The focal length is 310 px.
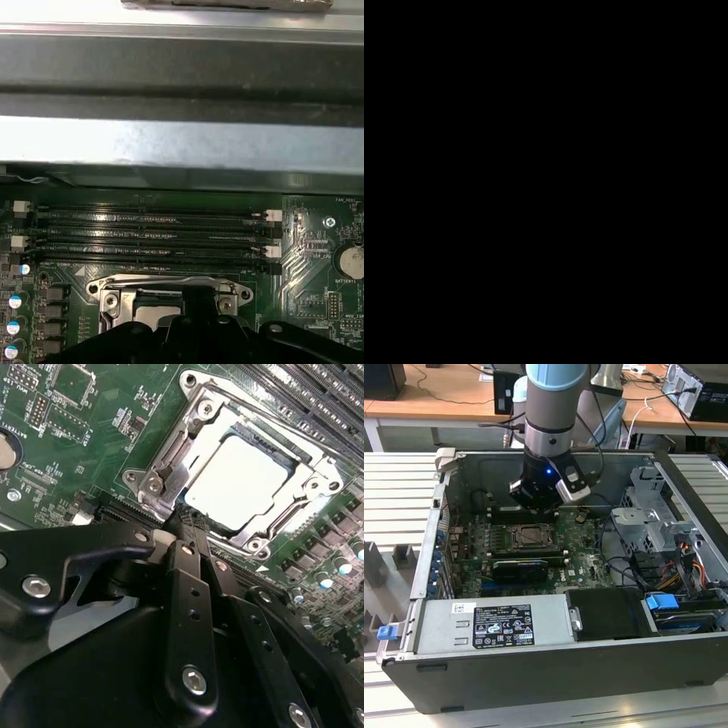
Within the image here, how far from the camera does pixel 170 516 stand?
0.16m

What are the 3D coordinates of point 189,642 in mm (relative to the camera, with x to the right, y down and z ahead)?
(2, 22, 72)

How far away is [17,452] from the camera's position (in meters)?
0.15

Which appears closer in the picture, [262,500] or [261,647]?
[261,647]

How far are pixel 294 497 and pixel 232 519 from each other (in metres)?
0.04

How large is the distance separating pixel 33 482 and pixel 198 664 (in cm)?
14.7

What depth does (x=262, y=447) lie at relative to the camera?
0.16 m

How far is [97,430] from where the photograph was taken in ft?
0.50

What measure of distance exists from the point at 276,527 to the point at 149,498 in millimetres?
74

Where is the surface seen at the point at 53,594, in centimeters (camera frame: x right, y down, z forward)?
(-2.9, 1.1, 6.9)

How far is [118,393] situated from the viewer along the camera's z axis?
143 mm

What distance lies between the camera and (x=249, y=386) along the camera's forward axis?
141 millimetres

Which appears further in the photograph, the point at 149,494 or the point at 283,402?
the point at 149,494

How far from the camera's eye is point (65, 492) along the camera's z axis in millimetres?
172

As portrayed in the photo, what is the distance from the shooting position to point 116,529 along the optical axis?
0.347 ft

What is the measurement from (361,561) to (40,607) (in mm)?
199

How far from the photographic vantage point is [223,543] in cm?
19.0

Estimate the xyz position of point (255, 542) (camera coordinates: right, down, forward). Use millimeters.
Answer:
(43, -2, 186)

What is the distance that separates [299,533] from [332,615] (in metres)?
0.08

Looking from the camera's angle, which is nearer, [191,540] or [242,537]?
[191,540]

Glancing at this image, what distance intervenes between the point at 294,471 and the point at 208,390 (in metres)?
0.06

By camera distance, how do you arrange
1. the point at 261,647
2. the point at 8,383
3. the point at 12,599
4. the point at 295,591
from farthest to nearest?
the point at 295,591 → the point at 8,383 → the point at 261,647 → the point at 12,599

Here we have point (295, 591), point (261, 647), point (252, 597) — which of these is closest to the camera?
point (261, 647)
